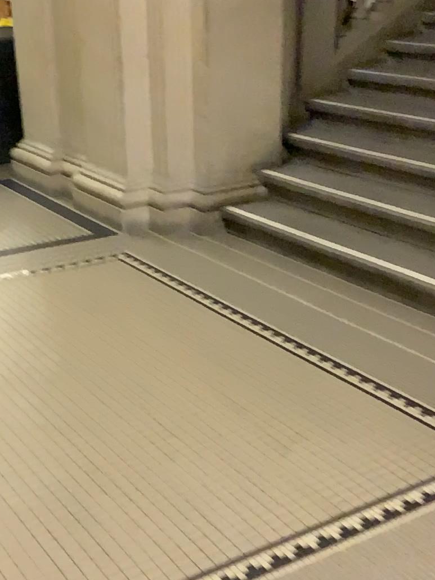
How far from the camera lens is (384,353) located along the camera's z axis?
362 centimetres

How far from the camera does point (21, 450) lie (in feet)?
9.57

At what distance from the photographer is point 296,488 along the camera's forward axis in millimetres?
2690

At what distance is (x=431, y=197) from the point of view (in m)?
4.73

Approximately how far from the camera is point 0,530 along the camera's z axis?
8.14 ft

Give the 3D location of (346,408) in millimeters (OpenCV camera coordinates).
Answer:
(461, 423, 3197)

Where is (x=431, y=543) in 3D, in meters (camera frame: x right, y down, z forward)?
(0.58, 0.69, 2.42)

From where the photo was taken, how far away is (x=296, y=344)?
12.2ft

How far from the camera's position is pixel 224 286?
4422 millimetres

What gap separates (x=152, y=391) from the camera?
334 cm

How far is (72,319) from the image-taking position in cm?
402

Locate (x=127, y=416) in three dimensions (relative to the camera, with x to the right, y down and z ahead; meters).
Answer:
(-0.32, 0.45, 3.15)
